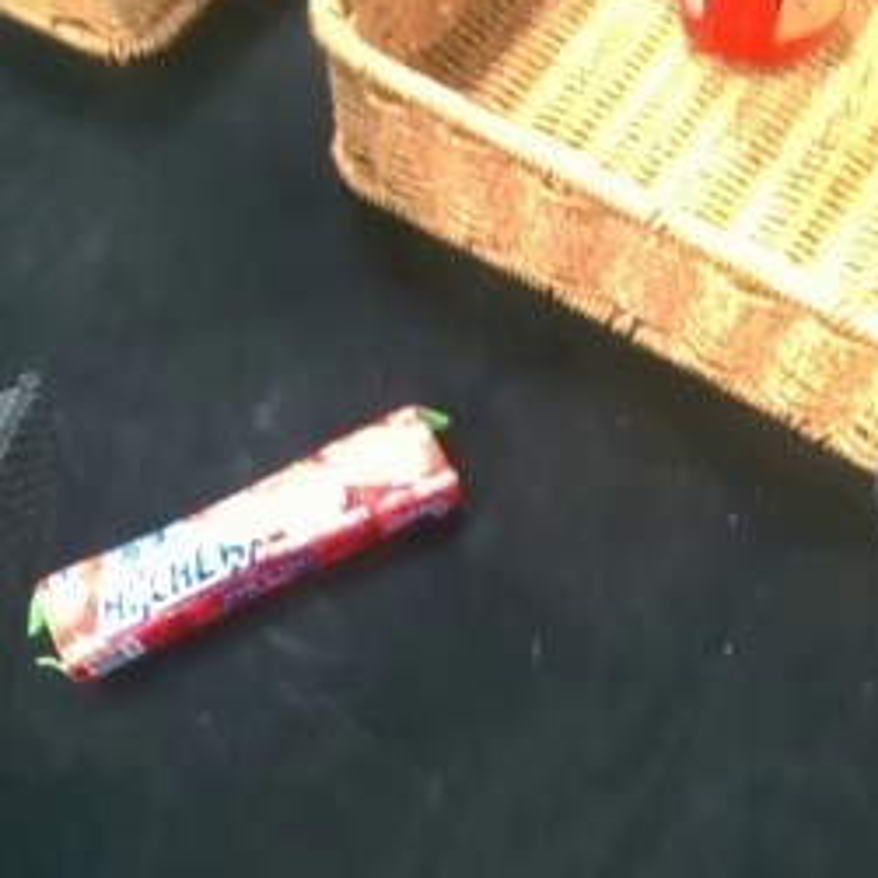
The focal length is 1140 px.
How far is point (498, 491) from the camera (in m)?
0.355
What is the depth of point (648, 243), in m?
0.323
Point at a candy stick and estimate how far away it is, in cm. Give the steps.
Pixel: (246, 543)
Edges: (51, 637), (443, 451)
Size in pixels = √((443 - 51)² + (637 - 451)²) = 434 px
Actual size ≈ 12.6 cm
Distance = focal length · actual size / size in pixels = 1140 · 12.6 / 434 = 33.1 cm
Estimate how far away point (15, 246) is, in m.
0.406
